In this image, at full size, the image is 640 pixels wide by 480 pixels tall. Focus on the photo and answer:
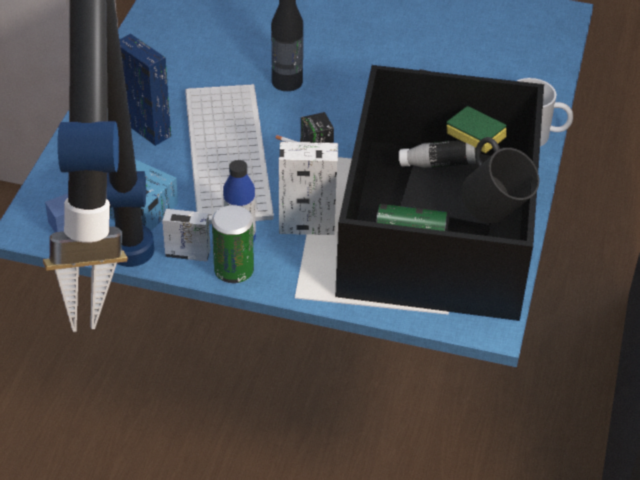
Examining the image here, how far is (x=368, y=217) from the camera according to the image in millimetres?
2391

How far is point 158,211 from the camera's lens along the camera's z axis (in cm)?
236.0

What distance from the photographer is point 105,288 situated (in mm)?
1698

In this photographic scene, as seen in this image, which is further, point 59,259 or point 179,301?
point 179,301

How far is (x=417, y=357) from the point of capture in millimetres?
3252

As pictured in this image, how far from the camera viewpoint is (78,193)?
160.5 centimetres

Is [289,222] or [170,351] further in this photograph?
[170,351]

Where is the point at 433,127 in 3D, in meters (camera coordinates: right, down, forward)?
(0.203, -0.201, 2.486)

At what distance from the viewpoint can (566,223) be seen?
11.748 feet

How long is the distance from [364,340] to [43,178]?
1.08m

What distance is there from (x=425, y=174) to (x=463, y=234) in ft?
1.02

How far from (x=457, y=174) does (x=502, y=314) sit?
307mm

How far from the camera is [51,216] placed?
2.34m

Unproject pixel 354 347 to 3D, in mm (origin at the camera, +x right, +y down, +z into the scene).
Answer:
(81, 253, 3270)

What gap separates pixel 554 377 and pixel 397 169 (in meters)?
0.95

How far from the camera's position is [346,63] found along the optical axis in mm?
2703

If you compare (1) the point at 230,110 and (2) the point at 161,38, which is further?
(2) the point at 161,38
